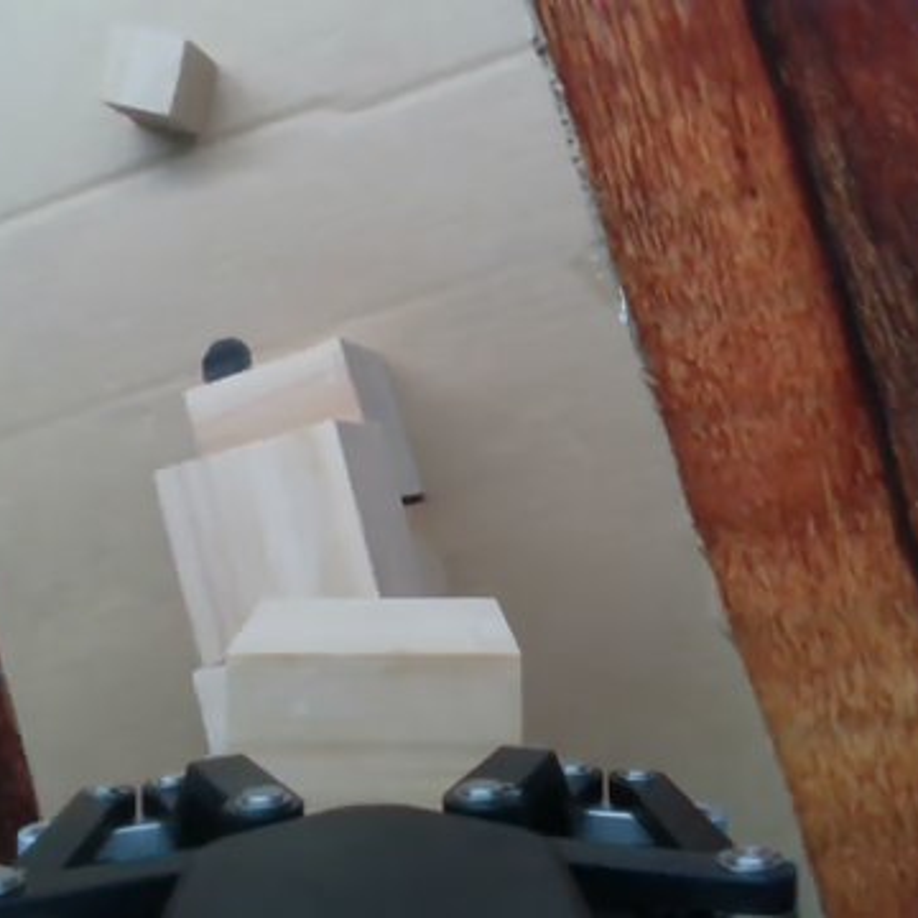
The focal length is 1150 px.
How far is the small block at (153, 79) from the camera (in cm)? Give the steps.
Physical span ≈ 4.1 cm
Edge pixels: (108, 69), (213, 92)
Span in the image = √((213 - 108)² + (92 - 69)²) = 107 px
Distance = focal length · physical span / span in the image = 1150 · 4.1 / 107 = 44.1 cm
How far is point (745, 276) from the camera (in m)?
0.43
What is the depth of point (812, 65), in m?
0.42
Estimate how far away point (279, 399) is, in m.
0.40
